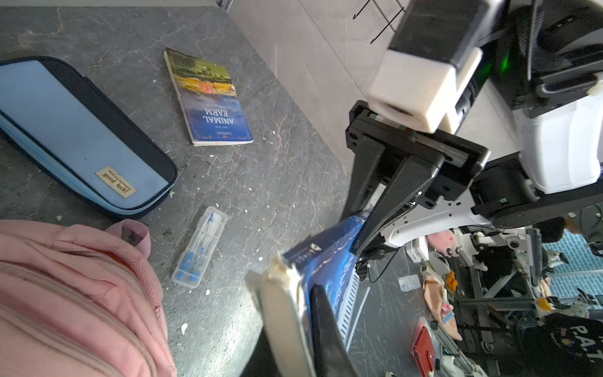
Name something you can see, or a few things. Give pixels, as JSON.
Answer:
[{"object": "clear plastic case", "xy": [200, 247]}]

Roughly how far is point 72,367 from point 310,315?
269 millimetres

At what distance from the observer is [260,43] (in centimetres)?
72.2

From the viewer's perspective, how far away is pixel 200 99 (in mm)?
460

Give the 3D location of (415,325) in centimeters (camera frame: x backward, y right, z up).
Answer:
(-71.3, 37.1, -41.6)

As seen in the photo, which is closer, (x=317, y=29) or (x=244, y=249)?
(x=244, y=249)

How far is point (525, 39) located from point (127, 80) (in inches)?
21.45

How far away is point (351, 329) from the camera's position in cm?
52.9

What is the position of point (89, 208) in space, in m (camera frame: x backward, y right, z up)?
(-0.296, -0.295, -0.026)

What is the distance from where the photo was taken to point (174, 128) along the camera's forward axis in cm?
41.5

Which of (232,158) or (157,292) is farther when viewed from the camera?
(232,158)

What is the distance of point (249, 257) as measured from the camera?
42.6 centimetres

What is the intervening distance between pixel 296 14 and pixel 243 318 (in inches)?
29.89

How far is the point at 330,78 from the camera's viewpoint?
0.698 metres

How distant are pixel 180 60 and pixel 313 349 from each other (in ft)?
1.869

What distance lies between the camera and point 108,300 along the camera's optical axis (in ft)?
0.756

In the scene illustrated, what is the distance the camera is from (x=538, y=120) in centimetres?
20.0

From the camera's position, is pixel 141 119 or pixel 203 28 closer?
pixel 141 119
